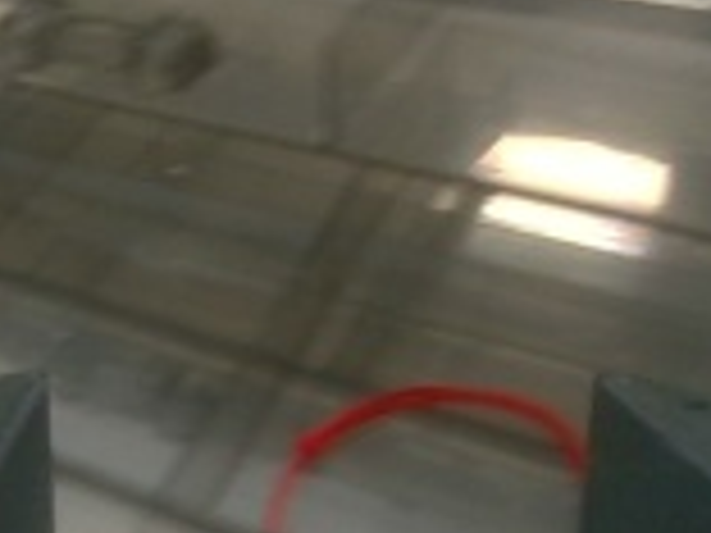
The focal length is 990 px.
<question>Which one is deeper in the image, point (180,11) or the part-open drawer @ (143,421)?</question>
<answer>the part-open drawer @ (143,421)</answer>
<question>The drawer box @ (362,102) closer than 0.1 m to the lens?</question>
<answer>no</answer>
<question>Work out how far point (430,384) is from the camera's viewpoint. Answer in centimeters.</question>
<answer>approximately 20.9 cm</answer>
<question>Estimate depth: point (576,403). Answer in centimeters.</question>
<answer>approximately 20.6 cm</answer>
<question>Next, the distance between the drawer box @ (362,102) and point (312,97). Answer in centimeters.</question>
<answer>approximately 0.8 cm</answer>
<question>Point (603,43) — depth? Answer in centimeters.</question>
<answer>approximately 13.0 cm</answer>
